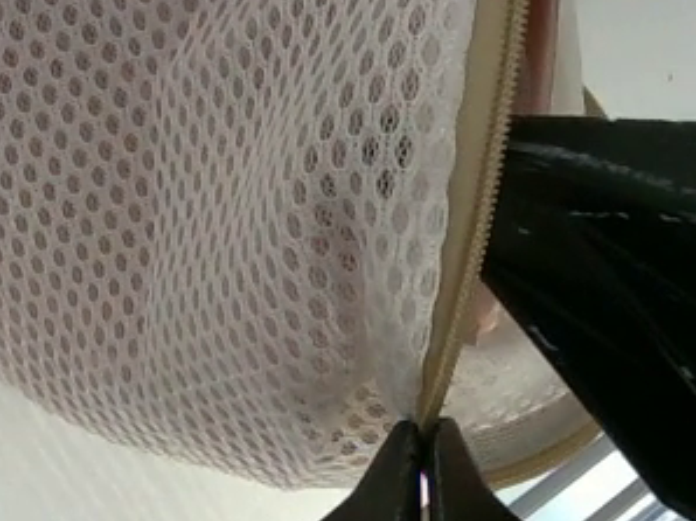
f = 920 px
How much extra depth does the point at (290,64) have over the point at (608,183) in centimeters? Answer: 3.2
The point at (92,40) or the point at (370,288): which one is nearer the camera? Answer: point at (370,288)
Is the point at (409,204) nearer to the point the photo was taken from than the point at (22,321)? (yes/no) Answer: yes
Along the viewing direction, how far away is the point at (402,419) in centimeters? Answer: 14.2
